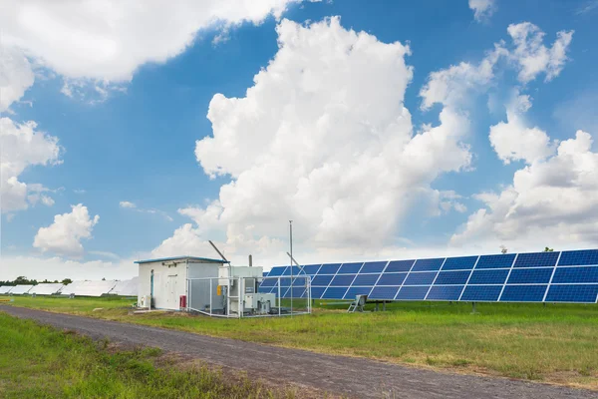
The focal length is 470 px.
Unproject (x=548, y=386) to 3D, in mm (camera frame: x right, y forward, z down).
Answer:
(5101, 9594, 3818)

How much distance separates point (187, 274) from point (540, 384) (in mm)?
26464

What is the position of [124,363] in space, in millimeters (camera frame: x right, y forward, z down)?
(-4720, 12672, 4424)

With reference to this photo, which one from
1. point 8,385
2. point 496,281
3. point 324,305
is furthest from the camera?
point 324,305

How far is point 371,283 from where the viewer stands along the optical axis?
33.3 meters

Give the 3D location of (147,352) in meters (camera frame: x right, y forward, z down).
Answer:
(-4.52, 13.96, 4.55)

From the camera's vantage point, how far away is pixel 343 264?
3884 cm

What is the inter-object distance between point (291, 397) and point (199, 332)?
1218 centimetres

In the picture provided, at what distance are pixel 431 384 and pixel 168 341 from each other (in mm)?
10128

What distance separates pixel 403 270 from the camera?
110ft

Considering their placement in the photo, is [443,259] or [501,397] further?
[443,259]

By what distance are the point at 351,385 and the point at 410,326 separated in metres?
11.4

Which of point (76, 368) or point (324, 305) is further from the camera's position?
point (324, 305)

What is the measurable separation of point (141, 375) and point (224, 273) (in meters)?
19.7

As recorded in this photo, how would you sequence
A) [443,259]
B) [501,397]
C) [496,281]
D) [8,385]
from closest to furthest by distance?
[501,397] < [8,385] < [496,281] < [443,259]

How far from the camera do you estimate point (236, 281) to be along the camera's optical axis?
99.5 ft

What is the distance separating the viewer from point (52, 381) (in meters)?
11.2

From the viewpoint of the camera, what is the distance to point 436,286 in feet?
95.2

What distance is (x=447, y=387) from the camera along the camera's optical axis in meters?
9.43

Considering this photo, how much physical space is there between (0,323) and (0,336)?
727cm

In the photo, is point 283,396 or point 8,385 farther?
point 8,385

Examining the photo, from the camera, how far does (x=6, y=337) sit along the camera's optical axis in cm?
1823

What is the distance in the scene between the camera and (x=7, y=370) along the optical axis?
12430 millimetres
